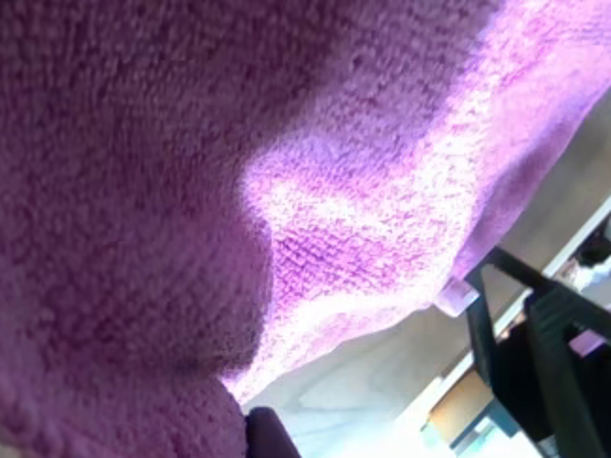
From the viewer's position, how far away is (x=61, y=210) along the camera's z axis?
0.217ft

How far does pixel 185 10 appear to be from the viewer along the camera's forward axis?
6.5 cm

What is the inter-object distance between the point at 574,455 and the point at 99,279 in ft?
0.704

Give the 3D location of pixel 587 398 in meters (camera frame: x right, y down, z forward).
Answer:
(0.102, 0.062, 0.238)

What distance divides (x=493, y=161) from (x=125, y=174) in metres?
0.177

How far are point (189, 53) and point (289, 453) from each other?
1.96 inches

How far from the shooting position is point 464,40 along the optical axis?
10.3 centimetres

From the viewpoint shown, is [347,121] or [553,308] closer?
[347,121]

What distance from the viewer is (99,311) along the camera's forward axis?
76 mm

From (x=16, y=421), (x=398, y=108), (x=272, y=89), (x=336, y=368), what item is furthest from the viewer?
(x=336, y=368)

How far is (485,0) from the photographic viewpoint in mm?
100

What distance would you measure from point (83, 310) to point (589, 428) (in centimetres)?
21.5

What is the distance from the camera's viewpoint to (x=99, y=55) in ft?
0.201

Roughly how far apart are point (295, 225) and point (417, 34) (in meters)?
0.042

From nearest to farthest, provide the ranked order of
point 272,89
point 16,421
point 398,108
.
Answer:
point 16,421
point 272,89
point 398,108

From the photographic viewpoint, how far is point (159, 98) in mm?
70

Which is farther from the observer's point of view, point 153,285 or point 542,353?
point 542,353

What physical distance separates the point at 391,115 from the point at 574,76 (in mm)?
156

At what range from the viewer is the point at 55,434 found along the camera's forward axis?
2.35 inches

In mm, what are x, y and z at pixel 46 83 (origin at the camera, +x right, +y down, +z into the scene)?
(-26, -15, 58)

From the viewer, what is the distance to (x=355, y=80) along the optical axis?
3.62 inches

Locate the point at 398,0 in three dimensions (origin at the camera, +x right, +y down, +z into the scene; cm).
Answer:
(1.3, -3.1, 8.6)

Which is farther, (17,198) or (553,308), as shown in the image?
(553,308)
